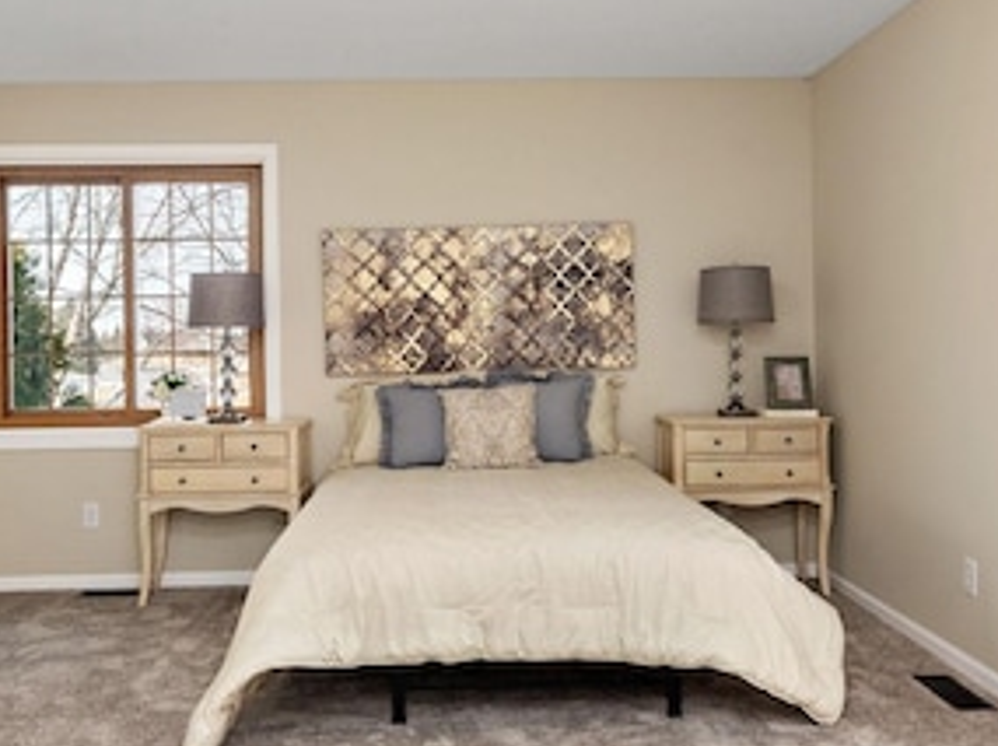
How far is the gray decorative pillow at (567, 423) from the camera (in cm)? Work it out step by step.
Opposite edges: (564, 373), (562, 462)
Real size ≈ 38.5 cm
Size in pixels = √((564 − 562)² + (462 − 373)²) = 89 px
Focal length ≈ 1020 px
Depth = focal length × real size / size in pixels = 1020 × 38.5 / 89 = 441.2 cm
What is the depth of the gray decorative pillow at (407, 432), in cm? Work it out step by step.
Opposite edges: (410, 384), (410, 468)
Real size ≈ 35.5 cm
Size in pixels = 468 − 384 = 84 px
Depth = focal length × real size / size in pixels = 1020 × 35.5 / 84 = 431.1 cm
